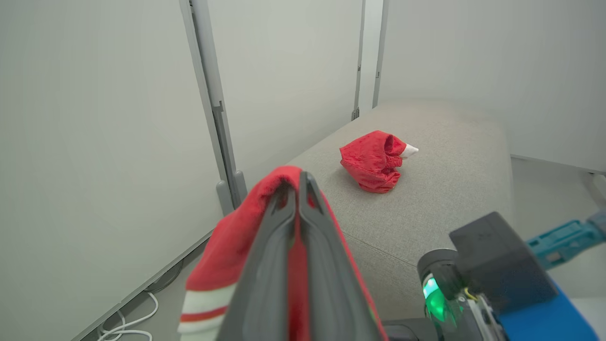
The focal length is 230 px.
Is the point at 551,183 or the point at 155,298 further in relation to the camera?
the point at 551,183

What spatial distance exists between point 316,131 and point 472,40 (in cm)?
87.0

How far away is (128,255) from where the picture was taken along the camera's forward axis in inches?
22.99

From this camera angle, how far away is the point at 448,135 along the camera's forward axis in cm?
71.6

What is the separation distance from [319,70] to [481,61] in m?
0.80

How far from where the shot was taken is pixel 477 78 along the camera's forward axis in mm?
1143

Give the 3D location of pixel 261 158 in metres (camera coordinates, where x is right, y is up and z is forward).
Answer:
(-0.170, 0.022, 0.934)

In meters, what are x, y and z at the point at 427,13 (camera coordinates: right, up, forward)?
(0.626, 0.757, 1.131)

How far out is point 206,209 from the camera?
0.77 metres

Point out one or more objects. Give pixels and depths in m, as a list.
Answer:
- grey seat (454, 189): 0.488 m

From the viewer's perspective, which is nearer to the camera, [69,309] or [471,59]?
[69,309]

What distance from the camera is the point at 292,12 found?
0.85m

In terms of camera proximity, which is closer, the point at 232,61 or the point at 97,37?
the point at 97,37

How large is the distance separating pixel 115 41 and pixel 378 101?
1355 mm

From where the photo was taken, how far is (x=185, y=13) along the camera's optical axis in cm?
56.3

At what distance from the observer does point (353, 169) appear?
0.48 m

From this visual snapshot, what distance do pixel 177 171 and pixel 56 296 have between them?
1.223ft

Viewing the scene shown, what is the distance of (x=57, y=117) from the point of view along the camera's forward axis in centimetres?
41.1
